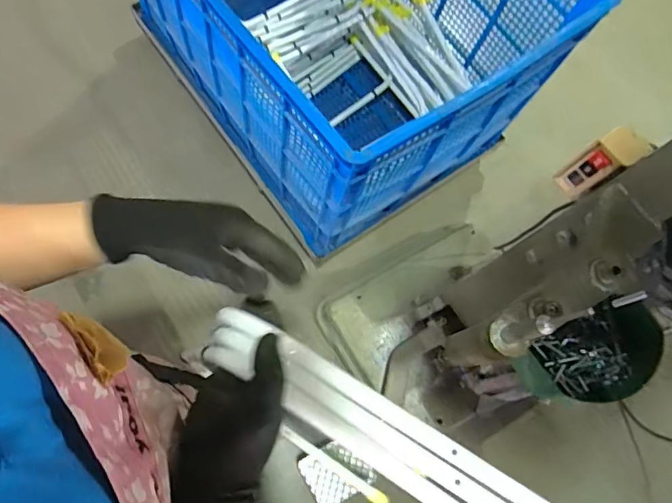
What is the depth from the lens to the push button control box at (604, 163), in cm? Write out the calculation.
Edge pixels: (559, 188), (641, 135)
Real span across the view ≈ 12.8 cm
Apparent span = √((641 - 559)² + (188 - 135)²) = 98 px
Focal length ≈ 480 px
Depth = focal length · real span / apparent span = 480 · 12.8 / 98 = 62.7 cm
